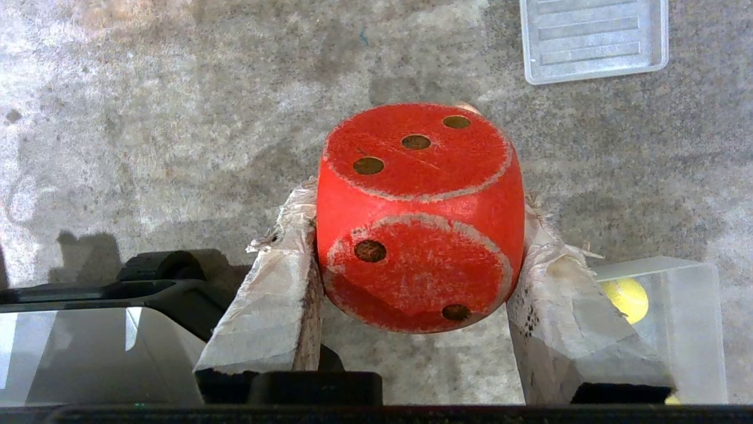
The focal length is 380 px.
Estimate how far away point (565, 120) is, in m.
0.530
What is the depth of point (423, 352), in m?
0.589
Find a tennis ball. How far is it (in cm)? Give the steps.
Location: (626, 297)
Edges: (615, 280), (645, 316)
Apparent span = sqrt((645 - 615)**2 + (316 - 280)**2) = 47 px
Actual span ~ 5.9 cm
Depth = focal length * actual span / apparent span = 380 * 5.9 / 47 = 47.7 cm
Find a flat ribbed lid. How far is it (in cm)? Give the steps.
Location: (594, 37)
Edges: (522, 42), (668, 39)
Apparent span = sqrt((668 - 522)**2 + (42 - 39)**2) = 146 px
Actual span ~ 18.8 cm
Depth = focal length * actual span / apparent span = 380 * 18.8 / 146 = 48.9 cm
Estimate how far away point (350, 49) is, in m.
0.537
